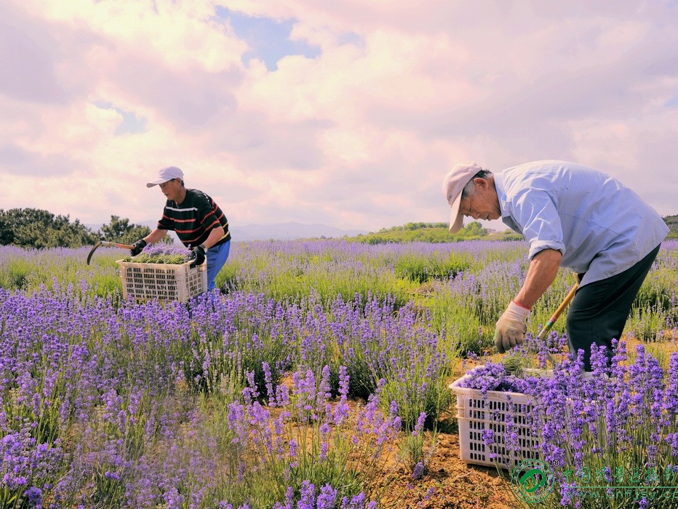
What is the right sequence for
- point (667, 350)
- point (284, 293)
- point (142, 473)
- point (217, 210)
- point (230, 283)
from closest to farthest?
point (142, 473) < point (667, 350) < point (217, 210) < point (284, 293) < point (230, 283)

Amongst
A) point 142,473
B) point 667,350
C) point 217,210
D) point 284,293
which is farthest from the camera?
point 284,293

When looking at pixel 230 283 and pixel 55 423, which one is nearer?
pixel 55 423

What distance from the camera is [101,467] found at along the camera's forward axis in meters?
2.20

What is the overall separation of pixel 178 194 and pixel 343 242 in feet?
21.8

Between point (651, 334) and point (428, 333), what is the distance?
2.41 m

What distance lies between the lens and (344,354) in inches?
138

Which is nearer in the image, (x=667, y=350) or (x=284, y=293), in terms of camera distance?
(x=667, y=350)

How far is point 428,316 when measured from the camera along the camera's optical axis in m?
4.55

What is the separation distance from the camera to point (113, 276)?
7.85 metres

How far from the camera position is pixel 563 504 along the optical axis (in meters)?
1.93

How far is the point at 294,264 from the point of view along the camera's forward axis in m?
8.09

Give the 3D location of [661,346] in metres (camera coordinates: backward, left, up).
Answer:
(-4.27, -2.57, -0.73)

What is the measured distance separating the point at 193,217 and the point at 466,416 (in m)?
3.39

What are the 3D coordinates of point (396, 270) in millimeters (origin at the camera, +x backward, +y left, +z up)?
(-8536, -903, -254)

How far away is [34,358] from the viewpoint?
319 centimetres

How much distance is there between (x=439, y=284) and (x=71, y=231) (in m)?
12.7

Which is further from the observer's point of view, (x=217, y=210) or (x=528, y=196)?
(x=217, y=210)

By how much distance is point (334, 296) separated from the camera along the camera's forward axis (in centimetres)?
606

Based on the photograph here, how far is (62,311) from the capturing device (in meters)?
3.77

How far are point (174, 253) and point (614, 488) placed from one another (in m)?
4.50

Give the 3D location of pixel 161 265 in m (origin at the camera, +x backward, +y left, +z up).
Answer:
(-4.99, 1.63, -0.10)

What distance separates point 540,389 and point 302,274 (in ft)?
19.1
